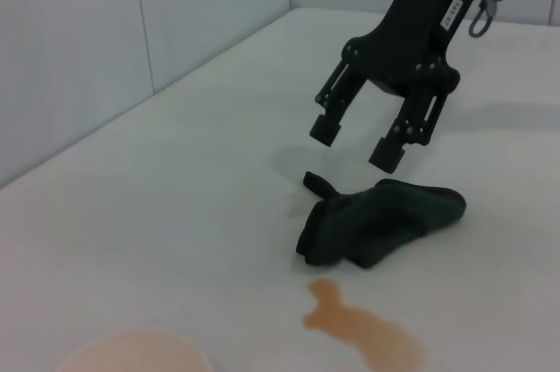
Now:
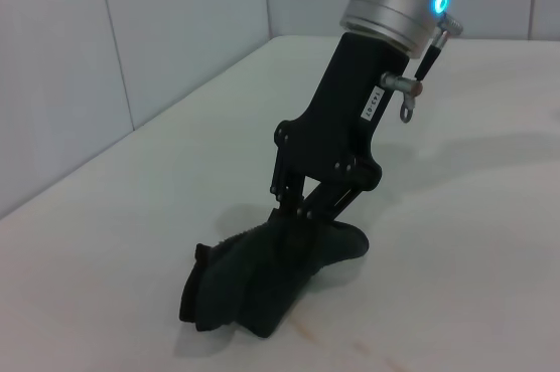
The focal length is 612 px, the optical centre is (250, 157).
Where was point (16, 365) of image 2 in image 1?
[44, 310]
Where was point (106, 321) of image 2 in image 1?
[128, 274]
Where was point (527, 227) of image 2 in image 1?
[536, 210]
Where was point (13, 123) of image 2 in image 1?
[42, 79]
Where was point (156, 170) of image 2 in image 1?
[176, 134]
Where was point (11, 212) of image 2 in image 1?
[36, 166]
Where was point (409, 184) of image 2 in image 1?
[423, 162]
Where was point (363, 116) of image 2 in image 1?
moved
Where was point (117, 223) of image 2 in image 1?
[138, 183]
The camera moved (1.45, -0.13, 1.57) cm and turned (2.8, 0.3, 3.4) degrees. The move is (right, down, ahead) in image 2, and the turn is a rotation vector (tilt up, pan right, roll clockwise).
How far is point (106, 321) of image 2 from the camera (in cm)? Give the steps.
Match in image 1: (128, 274)
Lens distortion: small
With the camera's turn undone = (128, 274) rotated by (-2.8, -0.3, -3.4) degrees = (131, 313)
Parallax in x = 131 - 106 = 25 px
Pixels from centre = 131 - 250 = -119 px
Depth = (focal length * move right - pixels from centre * move ahead) / parallax = (612 * 1.45 - (-119) * 1.57) / 25 = (887.4 - (-186.83)) / 25 = 1074.23 / 25 = 43.0 cm
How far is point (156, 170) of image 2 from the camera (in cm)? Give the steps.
Match in image 1: (176, 134)
Lens distortion: small
With the camera's turn undone = (176, 134) rotated by (-2.8, -0.3, -3.4) degrees = (172, 168)
Parallax in x = 172 - 156 = 16 px
Pixels from centre = 172 - 250 = -78 px
Depth = (focal length * move right - pixels from centre * move ahead) / parallax = (612 * 1.45 - (-78) * 1.57) / 16 = (887.4 - (-122.46)) / 16 = 1009.86 / 16 = 63.1 cm
